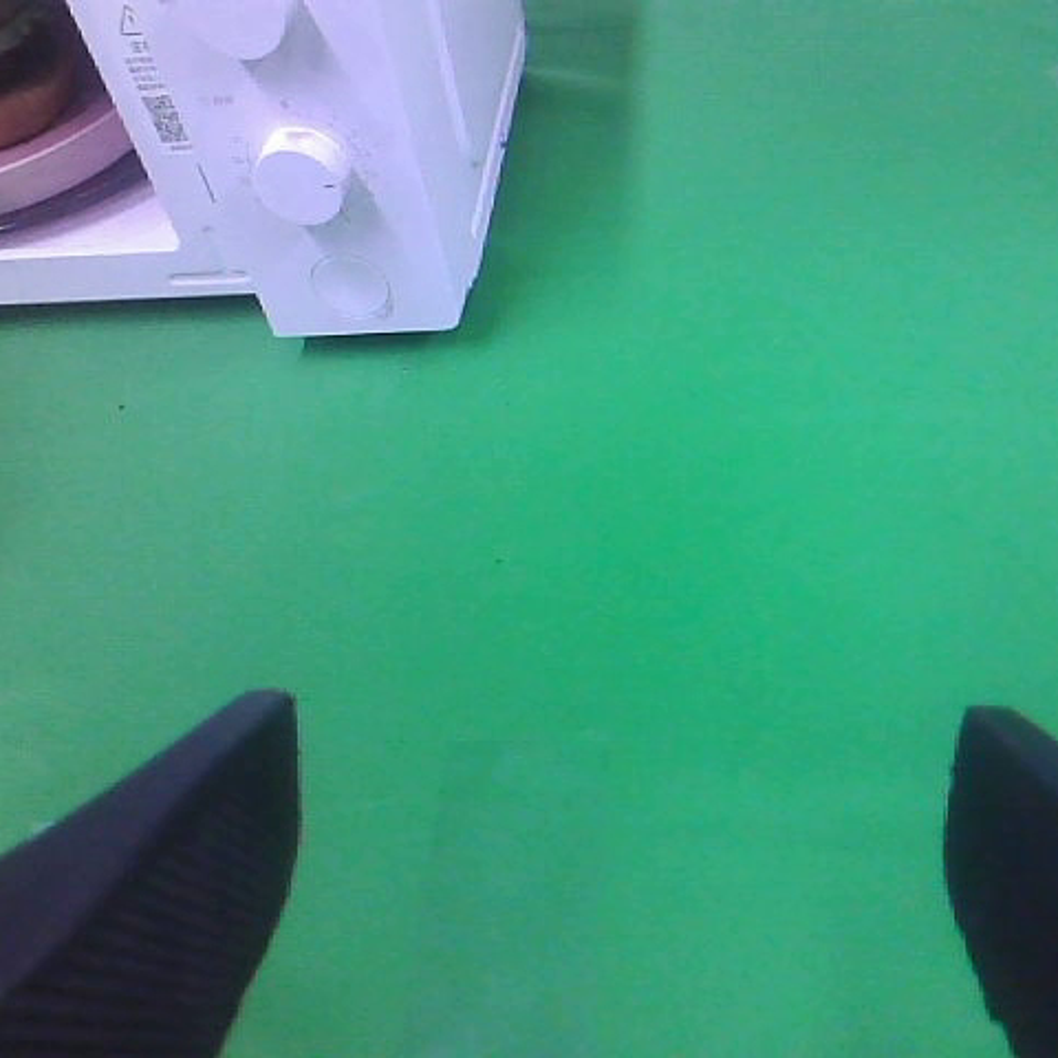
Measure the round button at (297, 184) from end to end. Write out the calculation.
True size: about 3.8 cm
Edges: (287, 218), (316, 130)
Size in pixels = sqrt((316 - 287)^2 + (218 - 130)^2) = 93 px
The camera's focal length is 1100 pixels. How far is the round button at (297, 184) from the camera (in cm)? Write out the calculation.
Depth = focal length * true size / size in pixels = 1100 * 3.8 / 93 = 44.9 cm
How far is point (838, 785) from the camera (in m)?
0.38
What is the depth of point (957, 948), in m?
0.34
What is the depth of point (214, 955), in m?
0.10
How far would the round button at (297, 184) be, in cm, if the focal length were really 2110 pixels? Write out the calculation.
Depth = focal length * true size / size in pixels = 2110 * 3.8 / 93 = 86.2 cm
